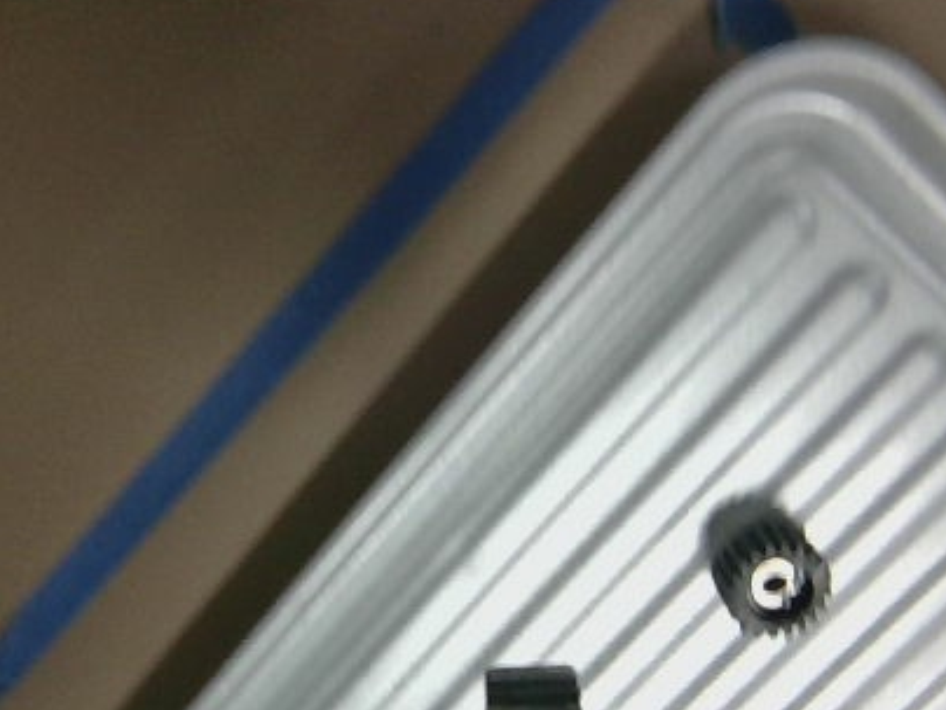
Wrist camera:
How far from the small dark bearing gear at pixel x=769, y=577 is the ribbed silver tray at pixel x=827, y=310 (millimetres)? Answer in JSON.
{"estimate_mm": 60}
